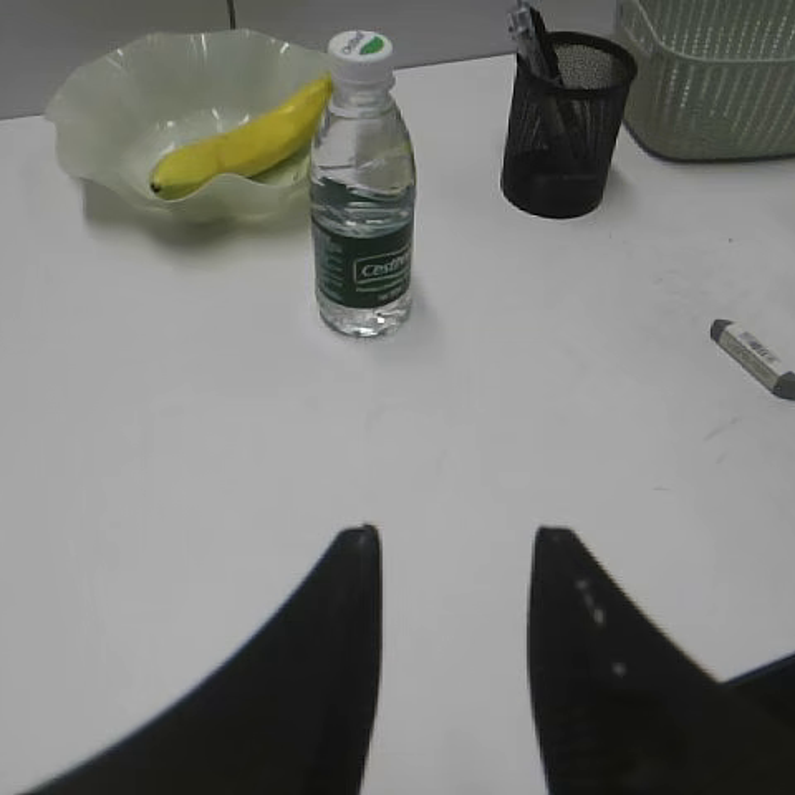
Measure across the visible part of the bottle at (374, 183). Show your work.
True size ~ 5.4 cm
Endpoints: (312, 183), (414, 183)
Size in the image = 414 - 312 = 102 px
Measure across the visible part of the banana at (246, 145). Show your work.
True size ~ 3.2 cm
Endpoints: (238, 128), (259, 171)
Size in the image = sqrt((259 - 238)**2 + (171 - 128)**2) = 48 px
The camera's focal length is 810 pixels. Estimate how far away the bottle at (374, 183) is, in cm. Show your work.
Distance = focal length * true size / size in the image = 810 * 5.4 / 102 = 42.9 cm
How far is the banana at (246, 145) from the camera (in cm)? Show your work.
Distance = focal length * true size / size in the image = 810 * 3.2 / 48 = 54.0 cm
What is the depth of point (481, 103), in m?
0.697
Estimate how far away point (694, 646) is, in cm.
37.8
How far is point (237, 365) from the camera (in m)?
0.477
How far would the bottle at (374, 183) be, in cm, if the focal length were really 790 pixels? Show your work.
Distance = focal length * true size / size in the image = 790 * 5.4 / 102 = 41.8 cm
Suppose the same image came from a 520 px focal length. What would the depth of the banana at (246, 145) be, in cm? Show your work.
Distance = focal length * true size / size in the image = 520 * 3.2 / 48 = 34.7 cm
